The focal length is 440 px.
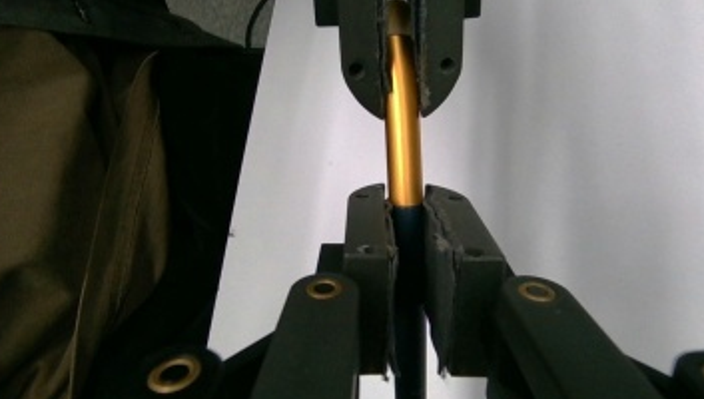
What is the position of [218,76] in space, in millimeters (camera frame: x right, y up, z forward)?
(-113, 104, 366)

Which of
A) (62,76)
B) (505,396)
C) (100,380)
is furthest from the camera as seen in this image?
(62,76)

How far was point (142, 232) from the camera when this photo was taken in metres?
0.315

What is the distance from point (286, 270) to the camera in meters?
0.199

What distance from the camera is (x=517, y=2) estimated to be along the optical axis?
0.233 metres

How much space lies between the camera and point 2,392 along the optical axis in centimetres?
26.2

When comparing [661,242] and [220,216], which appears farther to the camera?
[220,216]

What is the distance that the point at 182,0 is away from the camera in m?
1.146

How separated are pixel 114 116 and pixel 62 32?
69 millimetres

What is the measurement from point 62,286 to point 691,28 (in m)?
0.381

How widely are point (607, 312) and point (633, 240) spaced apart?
34mm

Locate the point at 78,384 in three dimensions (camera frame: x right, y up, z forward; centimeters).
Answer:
(-16.8, -11.3, 27.1)

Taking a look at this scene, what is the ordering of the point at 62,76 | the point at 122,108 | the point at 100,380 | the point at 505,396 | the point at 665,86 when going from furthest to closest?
the point at 122,108 → the point at 62,76 → the point at 100,380 → the point at 665,86 → the point at 505,396

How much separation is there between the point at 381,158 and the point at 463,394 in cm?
10.9

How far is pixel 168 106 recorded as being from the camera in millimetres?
348

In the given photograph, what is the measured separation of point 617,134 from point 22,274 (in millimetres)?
324

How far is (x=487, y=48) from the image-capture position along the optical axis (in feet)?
0.740

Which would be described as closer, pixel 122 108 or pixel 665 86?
pixel 665 86

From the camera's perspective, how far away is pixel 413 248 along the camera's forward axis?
92 millimetres

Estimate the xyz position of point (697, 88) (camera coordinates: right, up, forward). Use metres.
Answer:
(0.168, 0.054, 0.205)

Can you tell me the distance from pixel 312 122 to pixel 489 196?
3.74 inches

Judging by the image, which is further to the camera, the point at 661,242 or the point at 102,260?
the point at 102,260

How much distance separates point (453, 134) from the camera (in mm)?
212
